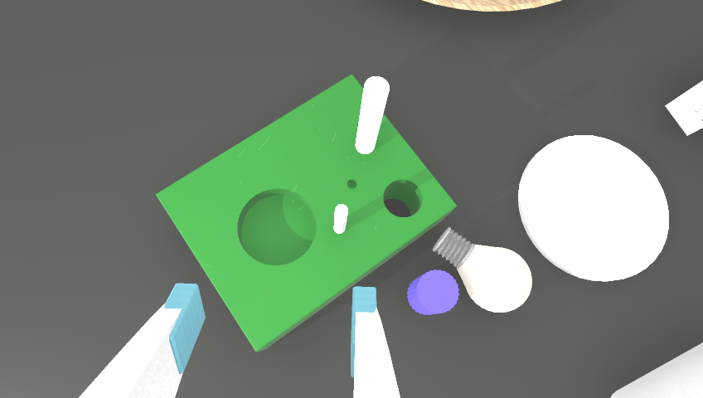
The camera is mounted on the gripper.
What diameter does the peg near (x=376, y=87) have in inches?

0.4 in

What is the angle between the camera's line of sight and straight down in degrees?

16 degrees

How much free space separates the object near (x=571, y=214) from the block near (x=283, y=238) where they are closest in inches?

2.0 in

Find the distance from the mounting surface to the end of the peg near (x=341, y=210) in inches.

1.4 in

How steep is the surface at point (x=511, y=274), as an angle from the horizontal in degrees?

3 degrees

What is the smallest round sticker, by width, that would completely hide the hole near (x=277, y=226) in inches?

1.6 in

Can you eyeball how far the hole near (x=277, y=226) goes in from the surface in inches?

0.5 in

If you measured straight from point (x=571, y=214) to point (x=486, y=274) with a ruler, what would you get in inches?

3.2 in

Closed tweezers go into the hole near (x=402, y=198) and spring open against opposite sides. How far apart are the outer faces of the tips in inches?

0.8 in

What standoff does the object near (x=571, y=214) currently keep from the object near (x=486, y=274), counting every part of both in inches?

0.9 in

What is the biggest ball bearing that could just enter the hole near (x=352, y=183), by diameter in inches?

0.2 in

